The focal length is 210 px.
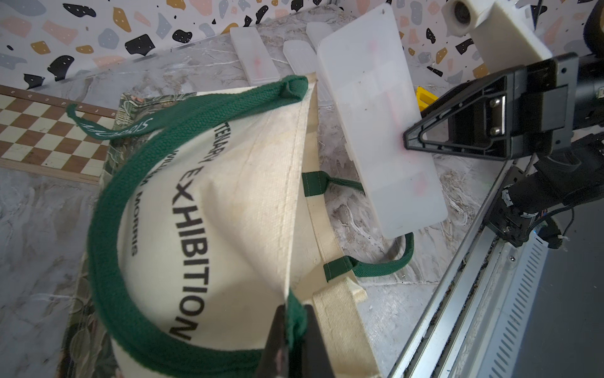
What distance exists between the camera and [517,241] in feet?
1.319

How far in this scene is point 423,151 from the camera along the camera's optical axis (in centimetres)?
20.8

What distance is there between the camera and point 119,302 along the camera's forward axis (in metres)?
0.108

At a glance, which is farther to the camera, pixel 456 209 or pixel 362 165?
pixel 456 209

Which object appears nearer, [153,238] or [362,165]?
[153,238]

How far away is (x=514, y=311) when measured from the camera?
0.351 meters

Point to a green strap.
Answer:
[104,203]

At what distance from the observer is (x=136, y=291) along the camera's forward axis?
11.5 cm

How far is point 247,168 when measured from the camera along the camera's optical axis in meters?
0.127

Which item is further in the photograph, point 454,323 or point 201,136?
point 454,323

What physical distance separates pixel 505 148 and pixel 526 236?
0.373 metres

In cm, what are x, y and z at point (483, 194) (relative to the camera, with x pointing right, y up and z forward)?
(39.3, 0.6, 45.1)

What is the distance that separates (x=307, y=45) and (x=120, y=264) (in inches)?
25.25

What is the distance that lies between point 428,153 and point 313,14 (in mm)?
734

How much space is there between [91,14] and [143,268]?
54.4 cm

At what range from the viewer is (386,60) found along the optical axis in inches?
7.61

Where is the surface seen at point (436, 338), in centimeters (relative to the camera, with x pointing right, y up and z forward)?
(20.2, -19.4, 31.0)

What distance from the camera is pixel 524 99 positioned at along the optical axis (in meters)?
0.162
